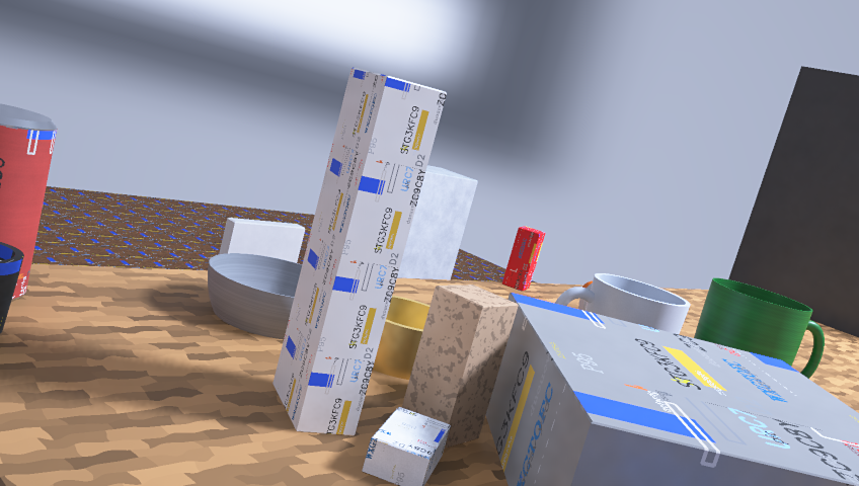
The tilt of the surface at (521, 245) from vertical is 0 deg.
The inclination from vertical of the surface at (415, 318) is 1 deg.
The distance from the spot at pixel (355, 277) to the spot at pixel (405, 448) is 4 inches.
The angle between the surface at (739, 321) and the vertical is 0 deg.
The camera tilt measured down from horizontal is 10 deg.
